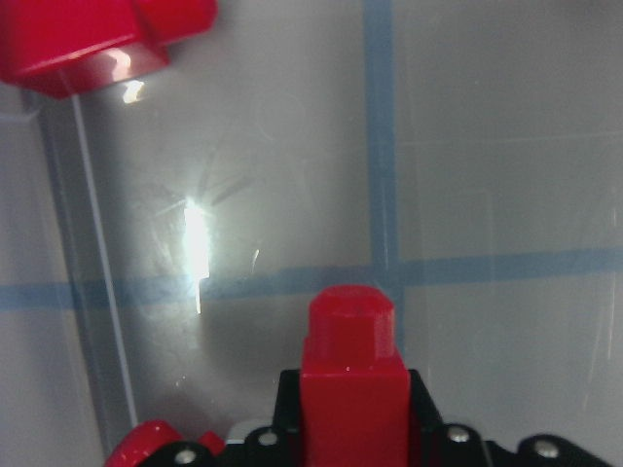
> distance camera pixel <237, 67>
149 mm.
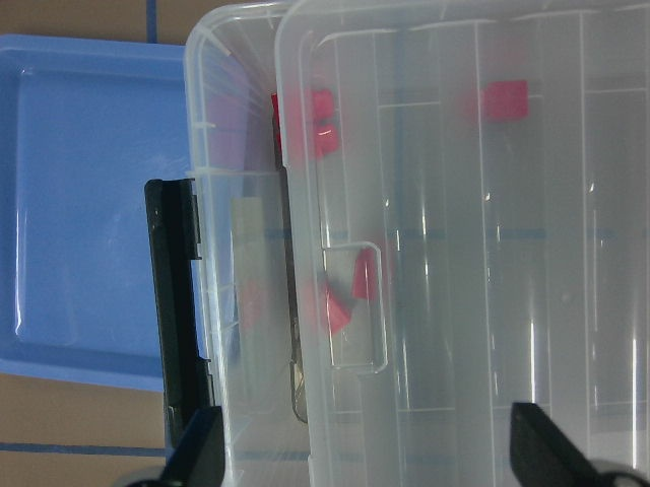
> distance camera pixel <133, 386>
474 mm.
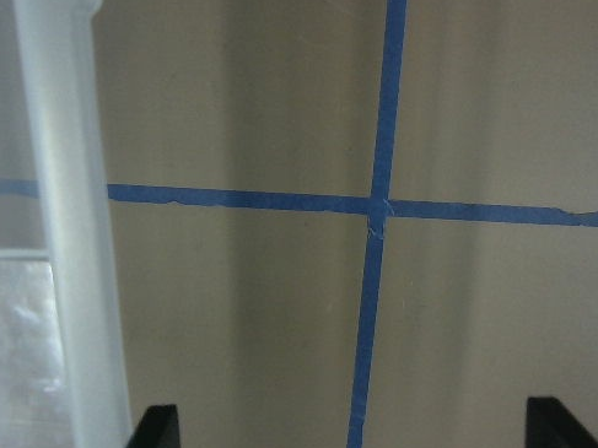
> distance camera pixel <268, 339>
352 mm.
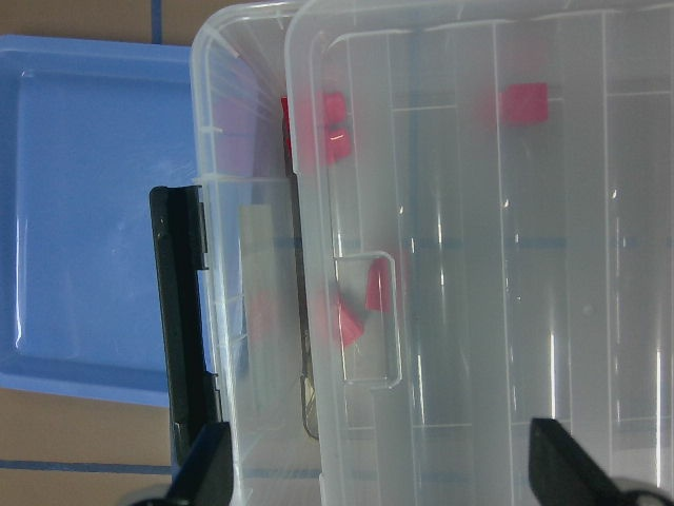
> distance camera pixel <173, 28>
454 mm.
